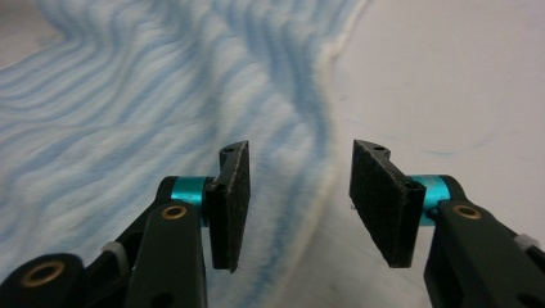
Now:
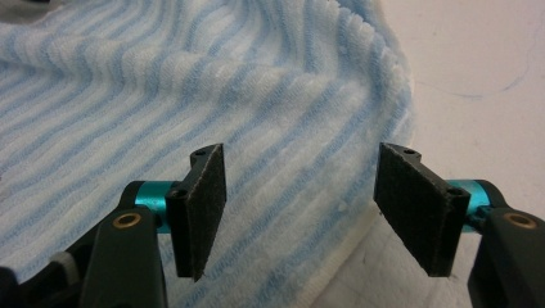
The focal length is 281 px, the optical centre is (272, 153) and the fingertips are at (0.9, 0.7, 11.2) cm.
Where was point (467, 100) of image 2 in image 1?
[439, 156]
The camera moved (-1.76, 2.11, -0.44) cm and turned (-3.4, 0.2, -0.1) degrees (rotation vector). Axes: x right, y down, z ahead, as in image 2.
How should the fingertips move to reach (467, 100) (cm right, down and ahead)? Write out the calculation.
In image 1: (439, 156)
Lens distortion: small
Corrected for the turn = (439, 156) rotated by (3.4, -0.2, 0.1) degrees = (438, 140)
Shift in y = 140 - 100 = 40 px
Pixels from centre = 140 - 153 = -13 px
Depth = (focal length × move down - pixels from centre × move ahead) / shift = (281 × 2.11 - (-13) × (-0.44)) / 40 = (592.91 - 5.72) / 40 = 587.19 / 40 = 14.7 cm
Right of the camera = (x - centre x) × depth / focal length = (467 - 272) × 14.7 / 281 = 10.2 cm
Down from the camera = (y - centre y) × depth / focal length = (100 - 153) × 14.7 / 281 = -2.8 cm
From the fingertips = (right, down, depth) - fingertips = (10.2, -2.8, 14.7) - (0.9, 0.7, 11.2) = (9.3, -3.5, 3.5) cm
Between the fingers? no
